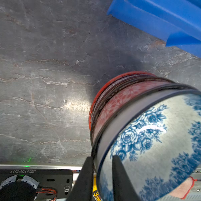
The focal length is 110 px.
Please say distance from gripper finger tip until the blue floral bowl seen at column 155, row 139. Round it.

Roughly 9 cm

